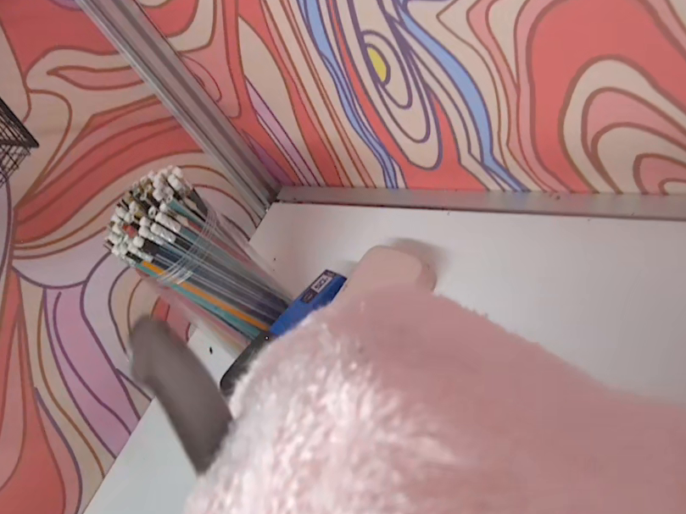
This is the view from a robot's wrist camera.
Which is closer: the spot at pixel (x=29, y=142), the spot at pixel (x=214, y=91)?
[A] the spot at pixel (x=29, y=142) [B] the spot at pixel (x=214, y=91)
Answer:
A
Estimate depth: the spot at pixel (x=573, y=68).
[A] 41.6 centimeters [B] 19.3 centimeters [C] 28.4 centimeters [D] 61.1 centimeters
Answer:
A
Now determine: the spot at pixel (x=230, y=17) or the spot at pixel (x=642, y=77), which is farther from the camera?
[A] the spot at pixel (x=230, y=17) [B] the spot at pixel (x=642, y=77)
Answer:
A
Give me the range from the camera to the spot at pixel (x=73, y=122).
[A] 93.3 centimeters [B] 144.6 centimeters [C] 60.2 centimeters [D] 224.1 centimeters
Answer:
C
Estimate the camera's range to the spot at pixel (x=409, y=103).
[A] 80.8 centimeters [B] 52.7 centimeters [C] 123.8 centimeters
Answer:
B
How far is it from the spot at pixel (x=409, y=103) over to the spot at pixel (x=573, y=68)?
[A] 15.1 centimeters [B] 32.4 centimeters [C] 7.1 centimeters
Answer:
A
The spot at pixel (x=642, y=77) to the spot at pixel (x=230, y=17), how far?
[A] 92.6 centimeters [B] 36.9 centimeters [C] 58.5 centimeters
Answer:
B
